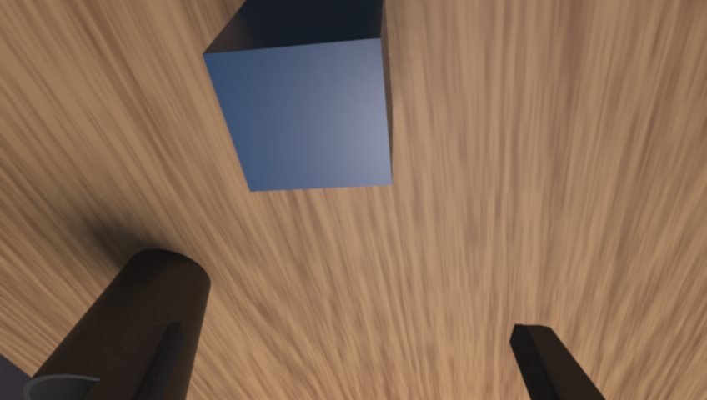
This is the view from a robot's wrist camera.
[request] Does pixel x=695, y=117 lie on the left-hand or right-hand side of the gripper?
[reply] right
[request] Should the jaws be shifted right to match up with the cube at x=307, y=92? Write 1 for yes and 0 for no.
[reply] 0
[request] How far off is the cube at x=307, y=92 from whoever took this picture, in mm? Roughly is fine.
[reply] 149
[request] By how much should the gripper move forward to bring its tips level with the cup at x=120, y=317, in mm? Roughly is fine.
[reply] 97
